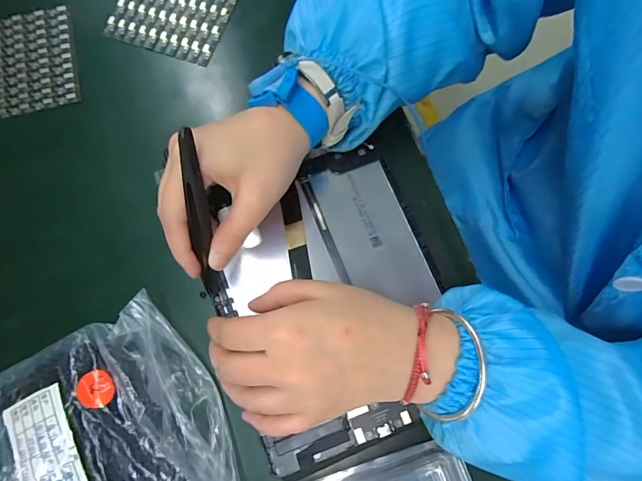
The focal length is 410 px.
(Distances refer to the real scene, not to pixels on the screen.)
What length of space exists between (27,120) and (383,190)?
29.7cm

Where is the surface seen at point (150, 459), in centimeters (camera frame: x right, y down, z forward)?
(-11.1, 14.4, 25.9)

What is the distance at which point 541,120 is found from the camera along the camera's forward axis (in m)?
0.399

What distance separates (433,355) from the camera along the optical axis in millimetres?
222

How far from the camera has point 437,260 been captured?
0.928 feet

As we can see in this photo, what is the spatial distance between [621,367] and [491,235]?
21.8cm

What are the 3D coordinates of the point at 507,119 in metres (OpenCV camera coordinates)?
(0.199, -0.127, 0.442)

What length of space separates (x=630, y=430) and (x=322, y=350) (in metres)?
0.163

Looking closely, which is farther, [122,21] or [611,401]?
[122,21]

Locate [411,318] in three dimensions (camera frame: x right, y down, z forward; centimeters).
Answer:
(5.1, 4.4, 22.5)

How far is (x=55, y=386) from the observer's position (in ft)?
0.875

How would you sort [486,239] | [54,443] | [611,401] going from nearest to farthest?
1. [611,401]
2. [54,443]
3. [486,239]

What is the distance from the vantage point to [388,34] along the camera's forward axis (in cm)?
26.1

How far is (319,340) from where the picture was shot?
212mm

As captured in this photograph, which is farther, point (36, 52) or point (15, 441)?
point (36, 52)

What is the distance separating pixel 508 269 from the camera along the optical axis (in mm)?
395

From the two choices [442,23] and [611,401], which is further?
[442,23]

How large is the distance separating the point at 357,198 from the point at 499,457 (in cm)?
18.1

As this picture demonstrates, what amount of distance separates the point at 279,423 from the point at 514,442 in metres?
0.127

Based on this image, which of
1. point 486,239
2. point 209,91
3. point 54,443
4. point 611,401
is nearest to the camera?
point 611,401

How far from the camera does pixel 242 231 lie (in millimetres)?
242

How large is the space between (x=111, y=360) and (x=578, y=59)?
0.331 metres

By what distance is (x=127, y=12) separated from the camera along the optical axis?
370 millimetres
